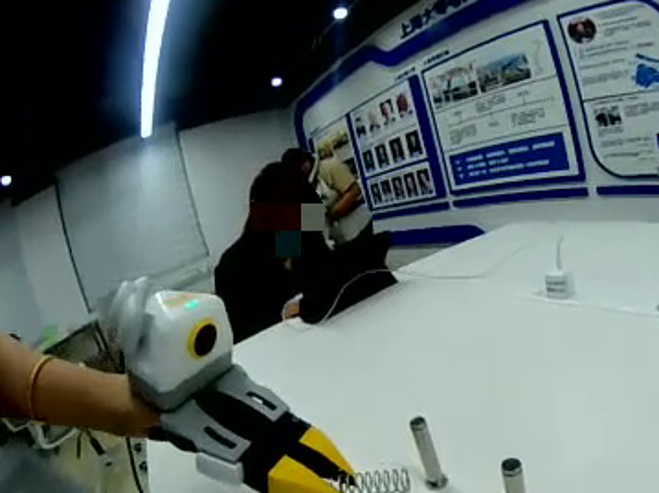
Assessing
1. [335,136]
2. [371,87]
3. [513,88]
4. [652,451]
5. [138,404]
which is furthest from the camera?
[335,136]

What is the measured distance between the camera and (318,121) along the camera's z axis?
14.719ft

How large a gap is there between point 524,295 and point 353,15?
3751 mm

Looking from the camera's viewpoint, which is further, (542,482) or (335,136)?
(335,136)

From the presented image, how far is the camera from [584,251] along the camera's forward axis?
0.66 m

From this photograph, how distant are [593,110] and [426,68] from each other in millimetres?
1422

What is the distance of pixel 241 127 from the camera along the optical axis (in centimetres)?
488.0

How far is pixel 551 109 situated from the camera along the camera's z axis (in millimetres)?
2004

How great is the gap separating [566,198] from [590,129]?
0.50 metres

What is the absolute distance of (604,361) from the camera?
0.958 feet

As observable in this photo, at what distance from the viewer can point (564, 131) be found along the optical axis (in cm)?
197.1

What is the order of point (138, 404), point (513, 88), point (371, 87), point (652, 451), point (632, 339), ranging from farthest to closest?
point (371, 87) > point (513, 88) > point (632, 339) > point (138, 404) > point (652, 451)

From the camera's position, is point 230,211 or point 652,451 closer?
point 652,451

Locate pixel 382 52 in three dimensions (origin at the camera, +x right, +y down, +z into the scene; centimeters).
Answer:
(35.2, -179.0, 320.3)

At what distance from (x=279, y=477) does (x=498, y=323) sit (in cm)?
37.3

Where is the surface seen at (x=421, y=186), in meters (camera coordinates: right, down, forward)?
(0.770, -0.541, 3.289)

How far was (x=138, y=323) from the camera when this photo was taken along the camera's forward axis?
22.5 cm

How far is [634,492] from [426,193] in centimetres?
324.4

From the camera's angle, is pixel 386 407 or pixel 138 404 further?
pixel 386 407

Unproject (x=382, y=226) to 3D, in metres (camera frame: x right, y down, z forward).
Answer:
(0.542, -0.210, 3.996)

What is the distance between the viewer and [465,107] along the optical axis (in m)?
2.60

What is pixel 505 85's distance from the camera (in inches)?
88.29

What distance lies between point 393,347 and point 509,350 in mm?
168
